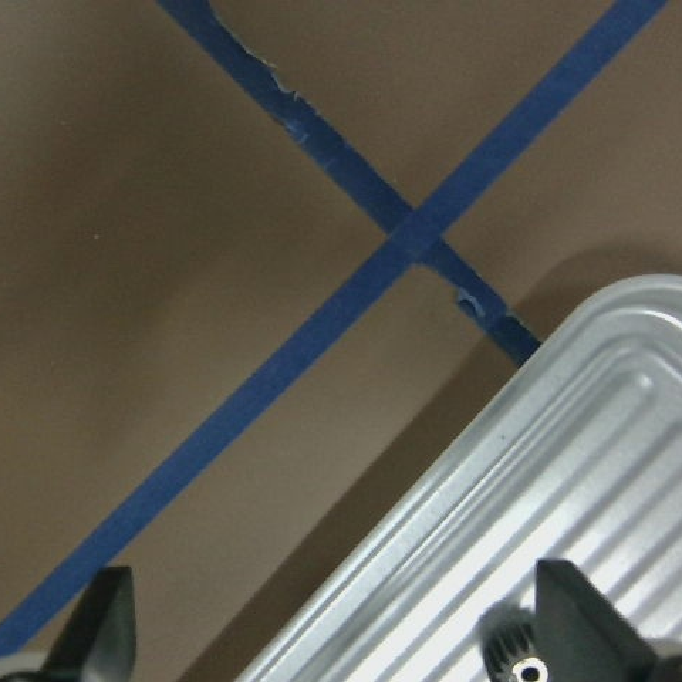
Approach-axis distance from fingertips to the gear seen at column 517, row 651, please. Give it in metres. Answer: Around 0.015 metres
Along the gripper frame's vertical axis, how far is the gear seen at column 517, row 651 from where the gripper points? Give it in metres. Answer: Down: 0.027 metres
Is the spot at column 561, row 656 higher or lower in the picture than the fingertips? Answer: Lower
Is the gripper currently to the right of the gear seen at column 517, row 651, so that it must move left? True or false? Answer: False
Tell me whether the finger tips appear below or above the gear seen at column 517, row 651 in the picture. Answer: Above
